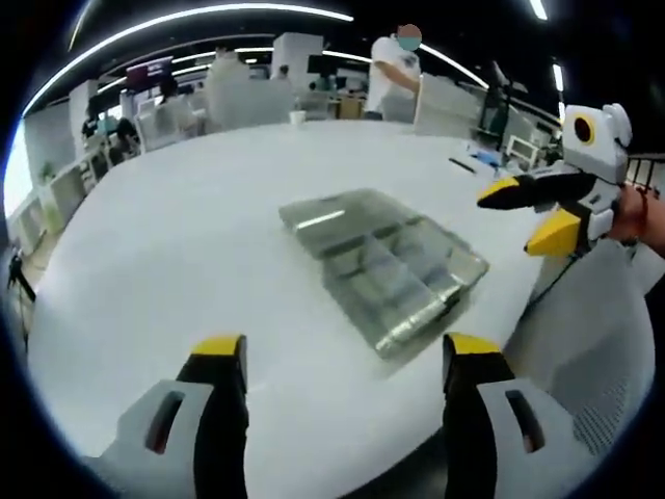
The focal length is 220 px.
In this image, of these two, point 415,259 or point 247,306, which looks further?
point 415,259

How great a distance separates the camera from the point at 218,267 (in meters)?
0.243

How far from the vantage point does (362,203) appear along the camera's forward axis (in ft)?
1.122

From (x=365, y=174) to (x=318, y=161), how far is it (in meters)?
0.131

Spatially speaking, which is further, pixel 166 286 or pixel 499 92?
pixel 499 92

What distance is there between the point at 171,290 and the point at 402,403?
27.5 centimetres

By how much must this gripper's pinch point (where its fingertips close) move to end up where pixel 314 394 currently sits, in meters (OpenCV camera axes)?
(-0.020, 0.074, 0.027)

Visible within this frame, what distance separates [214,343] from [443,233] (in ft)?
0.892

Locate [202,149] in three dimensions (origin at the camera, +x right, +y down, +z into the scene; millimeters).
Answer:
(-515, -347, 641)

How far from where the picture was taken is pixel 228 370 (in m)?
0.071

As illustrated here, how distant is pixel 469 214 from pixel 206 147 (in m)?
0.865

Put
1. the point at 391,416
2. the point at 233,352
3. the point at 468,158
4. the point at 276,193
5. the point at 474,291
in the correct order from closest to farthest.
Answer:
1. the point at 233,352
2. the point at 391,416
3. the point at 474,291
4. the point at 276,193
5. the point at 468,158

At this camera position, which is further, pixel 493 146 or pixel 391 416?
pixel 493 146

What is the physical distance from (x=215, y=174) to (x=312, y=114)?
264.4cm

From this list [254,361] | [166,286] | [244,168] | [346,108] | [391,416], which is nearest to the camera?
[391,416]

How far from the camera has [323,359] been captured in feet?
0.581

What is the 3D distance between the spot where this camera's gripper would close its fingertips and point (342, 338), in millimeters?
81

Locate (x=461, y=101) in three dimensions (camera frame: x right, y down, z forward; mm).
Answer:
(794, -940, 1080)

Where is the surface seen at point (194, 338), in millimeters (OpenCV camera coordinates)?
(-146, 94, 169)

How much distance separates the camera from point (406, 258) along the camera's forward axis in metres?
0.259

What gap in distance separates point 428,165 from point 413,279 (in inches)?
21.99

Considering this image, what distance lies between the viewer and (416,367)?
0.572 ft

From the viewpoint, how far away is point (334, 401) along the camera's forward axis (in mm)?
147

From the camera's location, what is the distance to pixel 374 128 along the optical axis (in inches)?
41.06

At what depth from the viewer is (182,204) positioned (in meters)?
0.347

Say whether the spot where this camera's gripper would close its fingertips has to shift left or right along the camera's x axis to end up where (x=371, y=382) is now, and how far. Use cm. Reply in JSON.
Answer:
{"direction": "right", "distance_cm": 2.8}

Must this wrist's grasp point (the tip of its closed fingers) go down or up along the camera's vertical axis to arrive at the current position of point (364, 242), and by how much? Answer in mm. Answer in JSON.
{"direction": "up", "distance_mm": 51}
